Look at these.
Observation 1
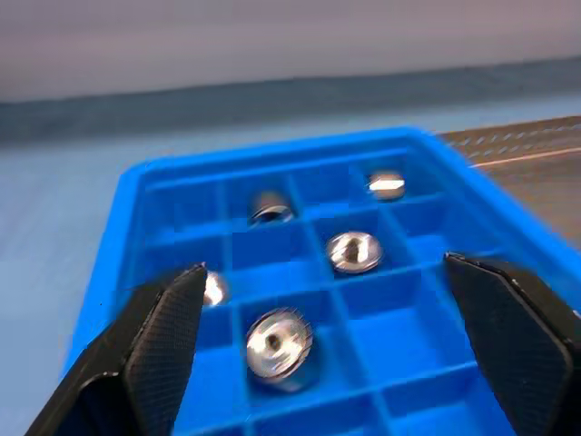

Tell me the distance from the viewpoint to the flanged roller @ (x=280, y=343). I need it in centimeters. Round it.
~18 cm
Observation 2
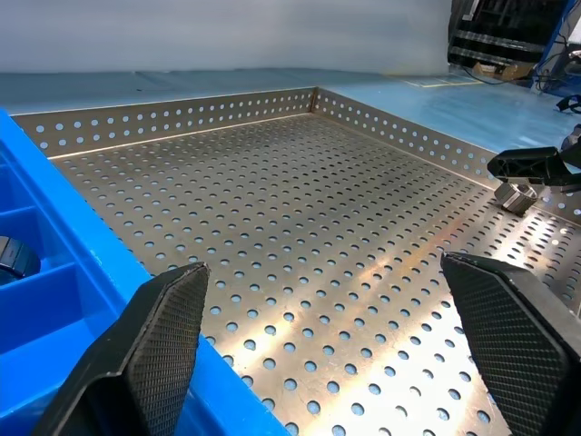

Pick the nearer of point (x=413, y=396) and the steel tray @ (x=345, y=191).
point (x=413, y=396)
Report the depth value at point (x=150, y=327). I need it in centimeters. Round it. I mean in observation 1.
~7 cm
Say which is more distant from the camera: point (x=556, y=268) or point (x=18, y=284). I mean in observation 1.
point (x=18, y=284)
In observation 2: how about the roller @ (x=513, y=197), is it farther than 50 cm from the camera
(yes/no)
no
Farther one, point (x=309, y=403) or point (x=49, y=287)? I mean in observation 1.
point (x=49, y=287)
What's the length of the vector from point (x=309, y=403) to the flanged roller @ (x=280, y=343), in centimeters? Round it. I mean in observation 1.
~4 cm
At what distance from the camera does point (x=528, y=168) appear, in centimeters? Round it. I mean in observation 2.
~31 cm
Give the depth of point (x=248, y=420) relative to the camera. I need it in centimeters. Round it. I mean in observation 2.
~9 cm
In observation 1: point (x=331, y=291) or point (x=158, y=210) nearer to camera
point (x=331, y=291)
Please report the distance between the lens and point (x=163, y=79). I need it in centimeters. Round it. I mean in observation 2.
~58 cm
